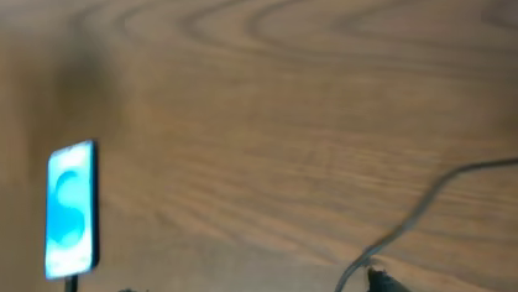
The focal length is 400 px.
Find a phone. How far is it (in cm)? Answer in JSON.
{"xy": [72, 196], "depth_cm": 48.7}
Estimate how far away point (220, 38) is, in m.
0.475
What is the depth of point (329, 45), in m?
0.419
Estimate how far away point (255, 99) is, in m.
0.436
